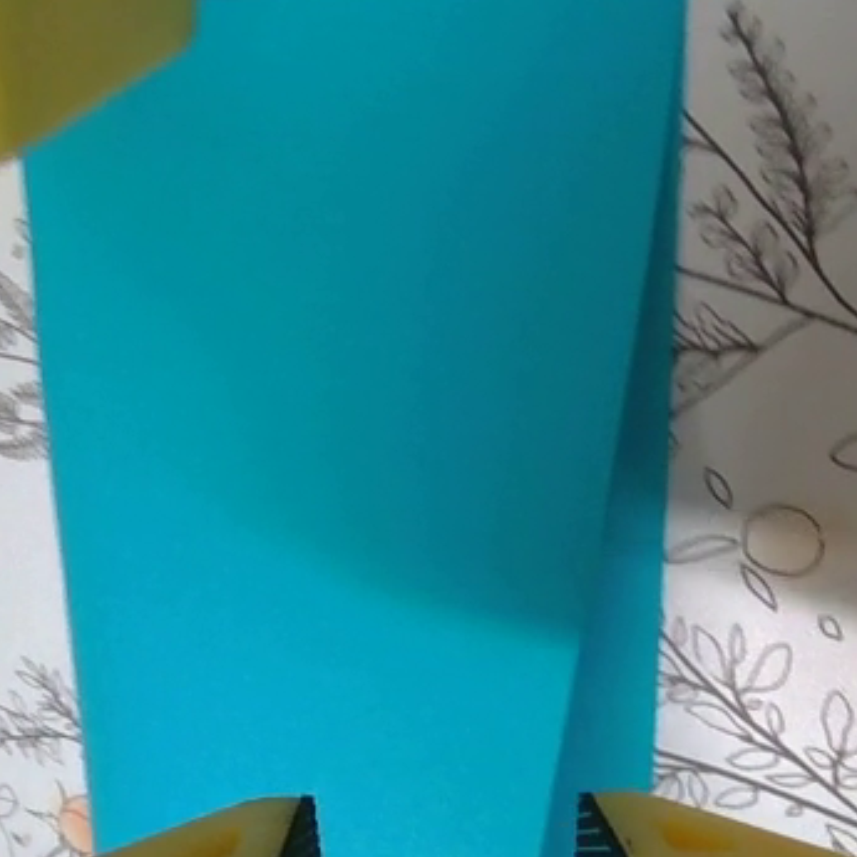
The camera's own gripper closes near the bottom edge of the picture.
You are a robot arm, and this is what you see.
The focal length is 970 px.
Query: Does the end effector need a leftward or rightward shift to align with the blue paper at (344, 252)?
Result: left
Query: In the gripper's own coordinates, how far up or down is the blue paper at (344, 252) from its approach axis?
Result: 4.4 cm up
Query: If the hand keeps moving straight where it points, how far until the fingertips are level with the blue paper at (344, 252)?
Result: ~5.8 cm
